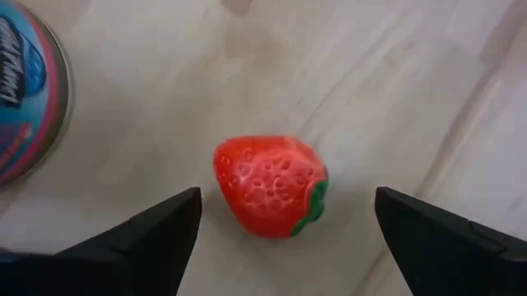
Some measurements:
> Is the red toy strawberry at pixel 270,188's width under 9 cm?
Yes
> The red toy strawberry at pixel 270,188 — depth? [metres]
0.093
